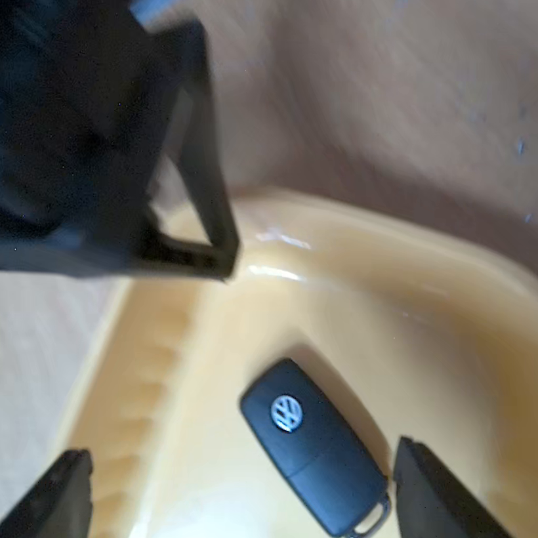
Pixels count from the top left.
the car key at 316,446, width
About 3.4 centimeters

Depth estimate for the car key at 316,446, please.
About 17.9 centimeters

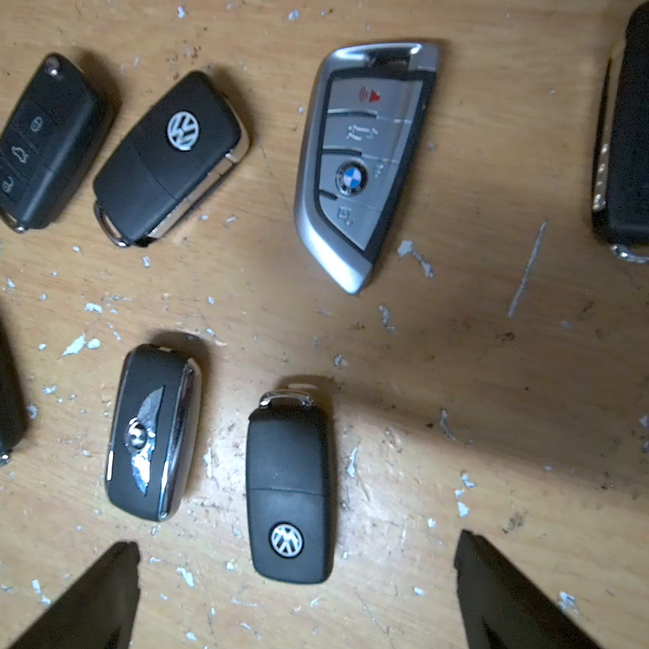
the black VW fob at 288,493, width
About 3.3 centimeters

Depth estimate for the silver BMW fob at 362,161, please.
About 12.9 centimeters

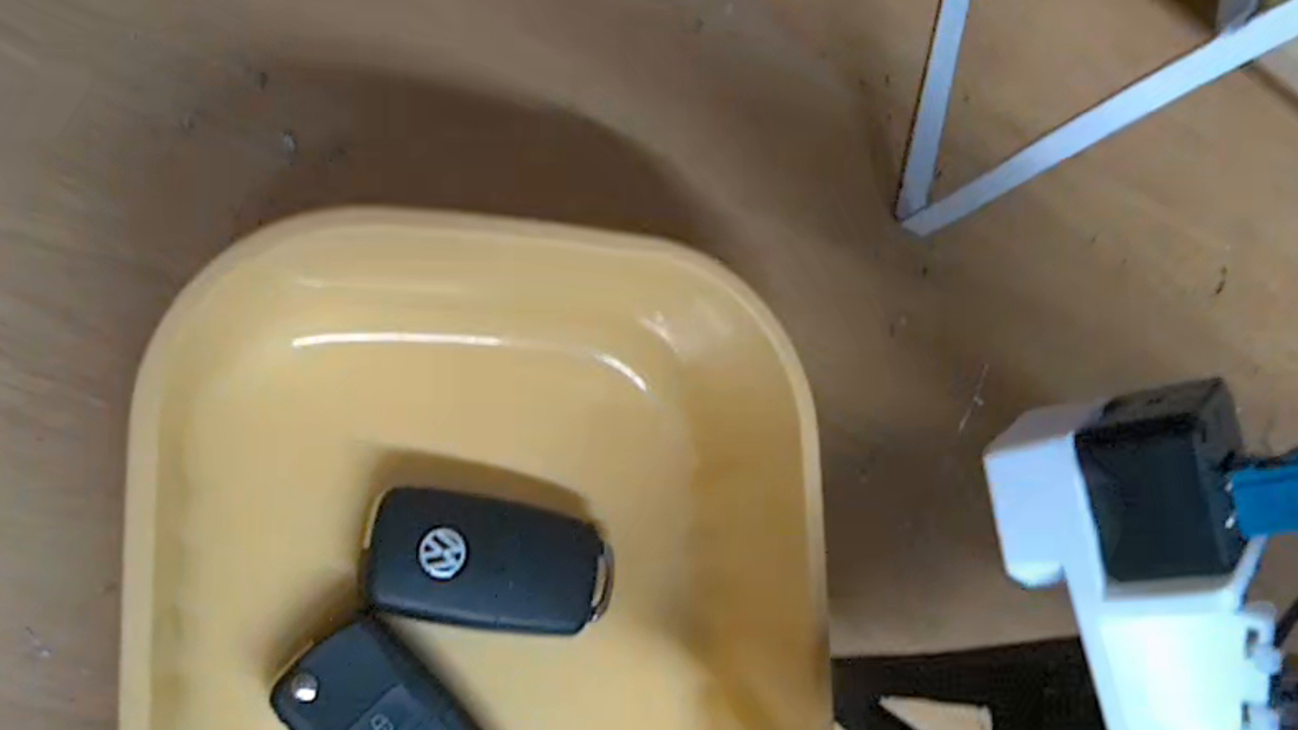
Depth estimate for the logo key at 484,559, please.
About 31.0 centimeters

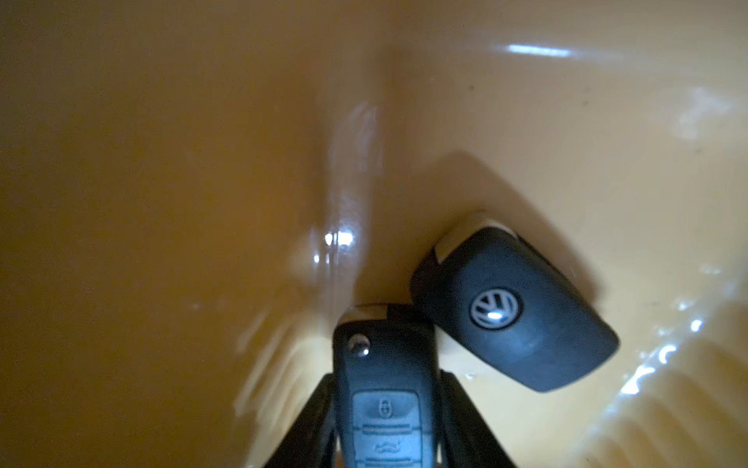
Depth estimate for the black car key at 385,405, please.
About 7.8 centimeters

